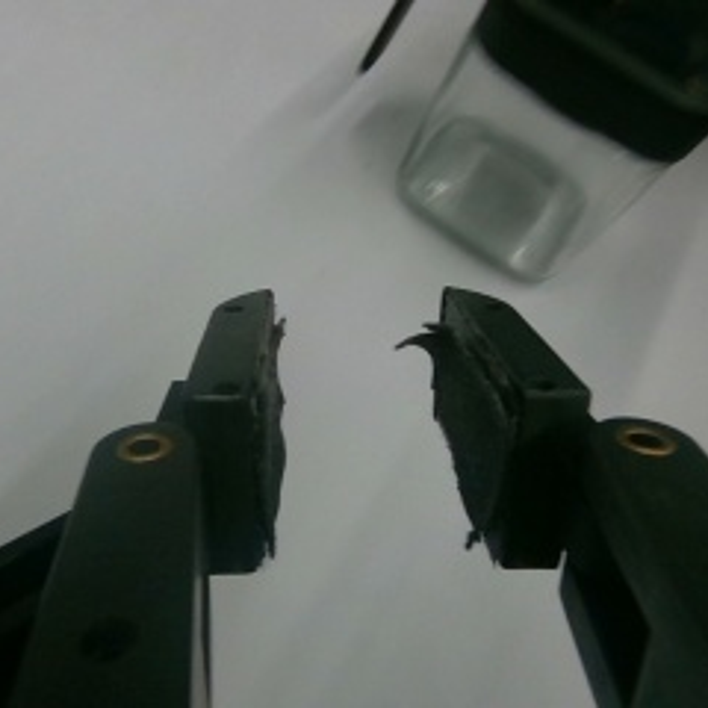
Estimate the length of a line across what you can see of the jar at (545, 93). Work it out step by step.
Real span: about 6.6 cm
Endpoints: (464, 49), (671, 162)
Span in pixels = sqrt((671 - 464)^2 + (162 - 49)^2) = 236 px
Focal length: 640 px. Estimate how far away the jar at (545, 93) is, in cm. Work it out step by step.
Distance = focal length * real span / span in pixels = 640 * 6.6 / 236 = 17.9 cm
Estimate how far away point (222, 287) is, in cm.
20.4
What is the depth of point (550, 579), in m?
0.187
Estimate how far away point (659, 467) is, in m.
0.070
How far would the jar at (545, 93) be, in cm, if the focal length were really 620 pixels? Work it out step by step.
Distance = focal length * real span / span in pixels = 620 * 6.6 / 236 = 17.3 cm
